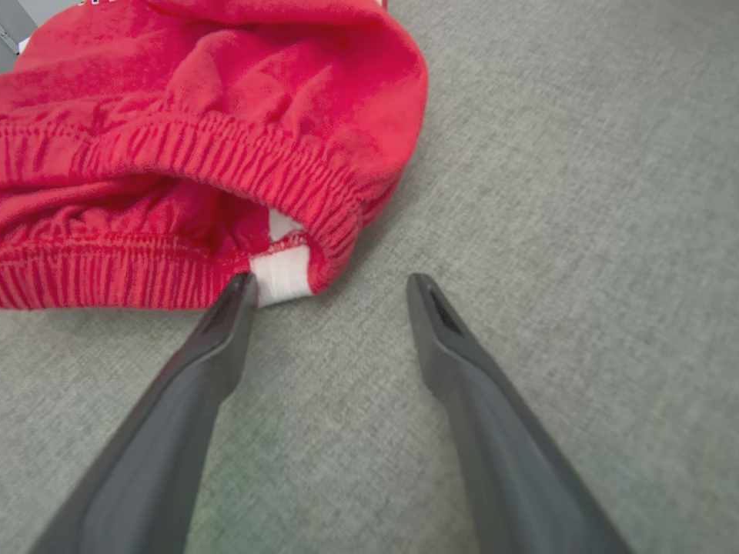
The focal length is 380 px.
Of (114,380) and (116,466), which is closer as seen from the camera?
(116,466)

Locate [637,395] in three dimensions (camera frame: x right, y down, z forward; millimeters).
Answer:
(60, 27, 92)

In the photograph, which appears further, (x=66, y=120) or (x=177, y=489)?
(x=66, y=120)

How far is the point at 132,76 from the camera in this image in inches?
4.87

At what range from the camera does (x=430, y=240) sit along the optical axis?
11.1cm

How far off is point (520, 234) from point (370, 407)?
6.3 centimetres

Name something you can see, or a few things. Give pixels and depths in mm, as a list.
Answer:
- gathered elastic waistband (137, 154): 88 mm

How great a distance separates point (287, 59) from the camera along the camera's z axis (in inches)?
4.77

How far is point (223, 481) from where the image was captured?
0.086 meters

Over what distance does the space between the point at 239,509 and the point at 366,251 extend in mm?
73

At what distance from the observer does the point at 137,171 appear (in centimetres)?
9.0

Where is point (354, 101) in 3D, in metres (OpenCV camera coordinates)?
(-0.005, -0.055, 0.116)

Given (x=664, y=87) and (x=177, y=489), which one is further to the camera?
(x=664, y=87)

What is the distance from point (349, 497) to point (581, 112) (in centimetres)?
13.5

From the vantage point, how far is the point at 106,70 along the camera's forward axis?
121mm

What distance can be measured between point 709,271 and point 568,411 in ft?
0.180

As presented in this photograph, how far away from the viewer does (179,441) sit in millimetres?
62

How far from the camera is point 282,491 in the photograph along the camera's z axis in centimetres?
8.4
